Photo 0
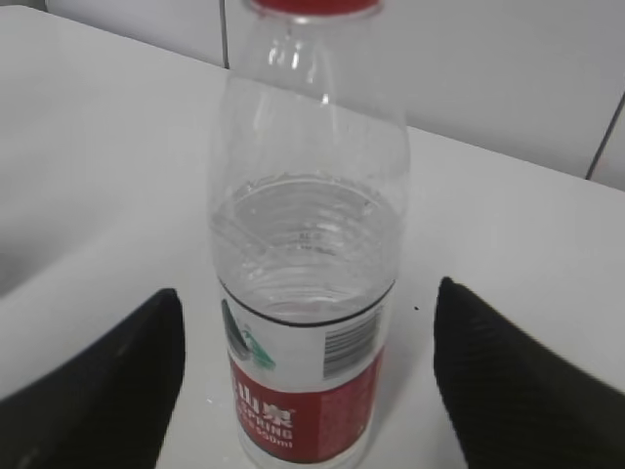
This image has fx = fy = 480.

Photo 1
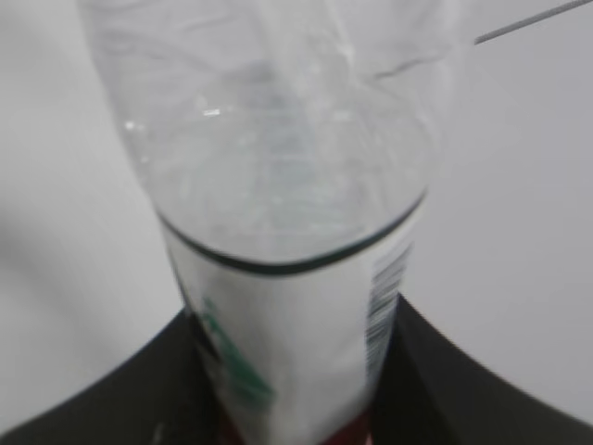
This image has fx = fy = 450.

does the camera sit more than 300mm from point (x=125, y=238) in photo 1 no
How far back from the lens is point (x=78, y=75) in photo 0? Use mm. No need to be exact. About 563mm from the camera.
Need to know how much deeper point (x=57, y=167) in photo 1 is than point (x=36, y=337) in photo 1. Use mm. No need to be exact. Estimated 38mm.
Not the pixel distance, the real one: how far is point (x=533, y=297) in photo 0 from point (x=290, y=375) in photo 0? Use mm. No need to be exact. Roughly 218mm in a straight line.
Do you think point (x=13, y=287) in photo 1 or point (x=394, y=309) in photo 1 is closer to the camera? That would be point (x=394, y=309) in photo 1.
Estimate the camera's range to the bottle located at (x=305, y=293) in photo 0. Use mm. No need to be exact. It's roughly 134mm from the lens.
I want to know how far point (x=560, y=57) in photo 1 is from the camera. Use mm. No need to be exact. I'd estimate 326mm.
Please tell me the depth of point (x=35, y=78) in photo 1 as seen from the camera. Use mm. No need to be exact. Approximately 209mm.
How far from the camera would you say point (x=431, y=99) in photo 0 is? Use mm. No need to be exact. 488mm.
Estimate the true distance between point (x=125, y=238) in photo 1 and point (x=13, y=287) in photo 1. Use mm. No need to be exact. The distance is about 66mm.
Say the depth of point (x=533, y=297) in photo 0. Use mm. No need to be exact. Its depth is about 313mm.
